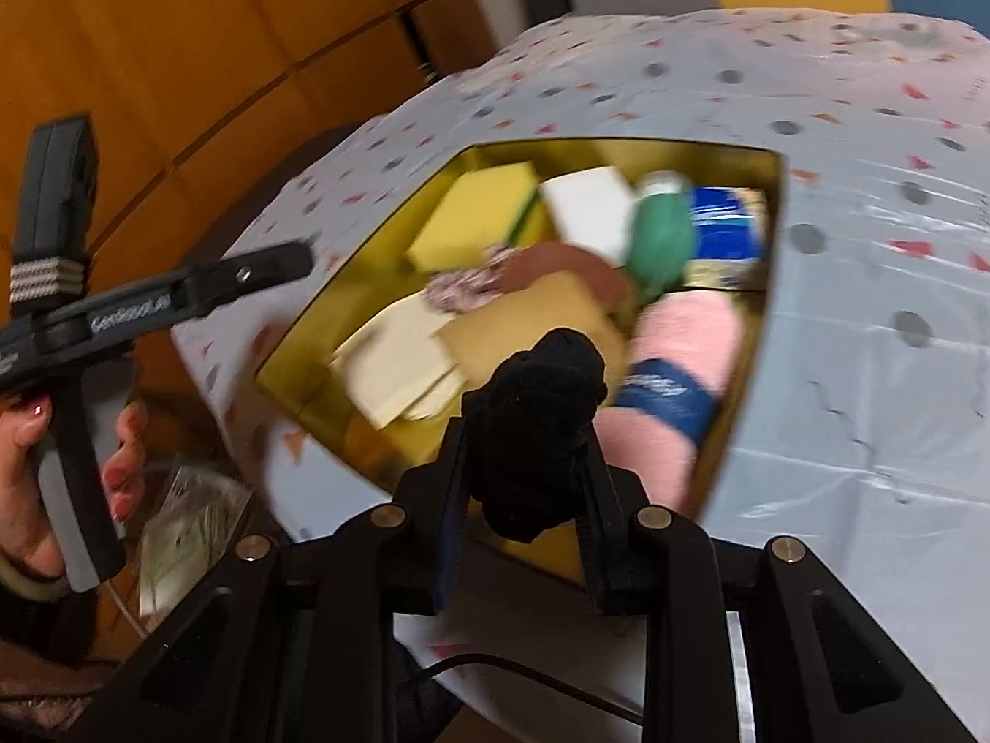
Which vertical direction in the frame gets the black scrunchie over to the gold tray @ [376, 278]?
up

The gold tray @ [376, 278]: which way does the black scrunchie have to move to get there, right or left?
left

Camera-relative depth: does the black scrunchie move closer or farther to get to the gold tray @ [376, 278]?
farther

